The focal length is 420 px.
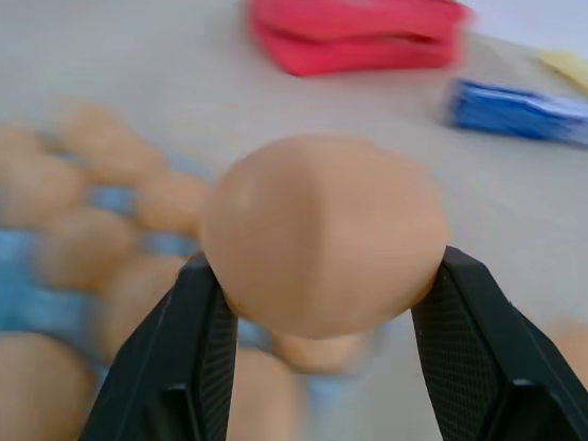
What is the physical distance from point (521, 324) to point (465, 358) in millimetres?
10

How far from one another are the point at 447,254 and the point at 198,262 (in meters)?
0.047

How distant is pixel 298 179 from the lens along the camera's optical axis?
0.071 metres

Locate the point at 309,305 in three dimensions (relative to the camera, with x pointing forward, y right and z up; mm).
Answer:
(67, 3, -14)

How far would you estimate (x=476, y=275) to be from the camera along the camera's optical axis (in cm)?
7.2

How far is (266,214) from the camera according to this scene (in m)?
0.070

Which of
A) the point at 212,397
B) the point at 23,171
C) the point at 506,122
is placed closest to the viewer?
the point at 212,397

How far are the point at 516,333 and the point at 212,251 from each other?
5.1 cm

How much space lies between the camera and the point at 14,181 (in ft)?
0.666

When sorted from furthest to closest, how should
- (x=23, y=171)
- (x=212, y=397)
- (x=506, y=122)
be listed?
(x=506, y=122), (x=23, y=171), (x=212, y=397)

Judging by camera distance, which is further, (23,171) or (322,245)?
(23,171)

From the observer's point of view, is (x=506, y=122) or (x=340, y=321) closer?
(x=340, y=321)

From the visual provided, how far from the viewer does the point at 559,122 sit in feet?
1.073

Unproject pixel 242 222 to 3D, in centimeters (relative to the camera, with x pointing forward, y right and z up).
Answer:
(7.2, -0.9, 0.0)

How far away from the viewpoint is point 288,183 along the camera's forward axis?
0.232 ft

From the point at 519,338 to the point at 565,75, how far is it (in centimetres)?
55.2

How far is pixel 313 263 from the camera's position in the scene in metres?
0.066

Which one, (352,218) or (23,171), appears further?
(23,171)

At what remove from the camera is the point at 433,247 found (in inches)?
2.99

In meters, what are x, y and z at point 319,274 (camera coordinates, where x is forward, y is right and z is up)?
(0.066, 0.004, -0.008)

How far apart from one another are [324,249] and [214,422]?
0.108ft

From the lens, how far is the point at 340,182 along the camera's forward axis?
72mm
